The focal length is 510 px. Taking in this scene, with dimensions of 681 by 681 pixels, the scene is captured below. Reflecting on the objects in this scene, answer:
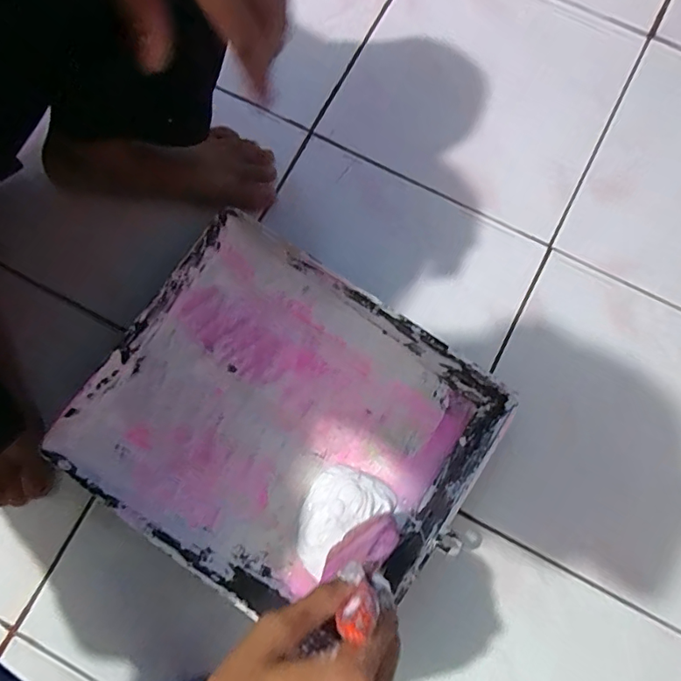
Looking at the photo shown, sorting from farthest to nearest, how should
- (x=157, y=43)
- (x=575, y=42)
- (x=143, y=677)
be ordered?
(x=575, y=42) → (x=143, y=677) → (x=157, y=43)

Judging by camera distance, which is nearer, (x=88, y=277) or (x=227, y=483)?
(x=227, y=483)

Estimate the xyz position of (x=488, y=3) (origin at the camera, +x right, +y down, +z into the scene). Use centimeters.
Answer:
(18.7, -42.5, 63.6)

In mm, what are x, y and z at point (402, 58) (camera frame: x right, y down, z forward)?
(75, -342, 612)

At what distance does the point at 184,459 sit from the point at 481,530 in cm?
30.3

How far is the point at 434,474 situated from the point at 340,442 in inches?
4.07

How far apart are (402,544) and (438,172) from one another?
402 millimetres

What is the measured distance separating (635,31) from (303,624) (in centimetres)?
72.9

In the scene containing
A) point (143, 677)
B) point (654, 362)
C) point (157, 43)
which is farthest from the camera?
point (654, 362)

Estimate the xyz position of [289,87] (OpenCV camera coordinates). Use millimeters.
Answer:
(-60, -297, 593)

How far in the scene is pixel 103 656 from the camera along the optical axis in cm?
48.9

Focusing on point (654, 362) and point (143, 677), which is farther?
point (654, 362)

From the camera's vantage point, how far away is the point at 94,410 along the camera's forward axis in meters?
0.481

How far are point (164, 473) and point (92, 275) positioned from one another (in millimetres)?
232

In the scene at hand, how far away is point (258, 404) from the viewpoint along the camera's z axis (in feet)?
1.655

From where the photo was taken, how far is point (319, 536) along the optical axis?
0.481 metres

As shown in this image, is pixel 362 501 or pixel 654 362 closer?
pixel 362 501

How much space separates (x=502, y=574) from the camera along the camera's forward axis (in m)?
0.499

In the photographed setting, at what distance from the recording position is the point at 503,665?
0.484 metres

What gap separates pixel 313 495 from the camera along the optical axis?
0.488 meters

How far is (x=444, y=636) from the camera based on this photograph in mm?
485

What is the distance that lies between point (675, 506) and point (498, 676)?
0.245m

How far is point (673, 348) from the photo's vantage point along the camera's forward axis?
21.41 inches
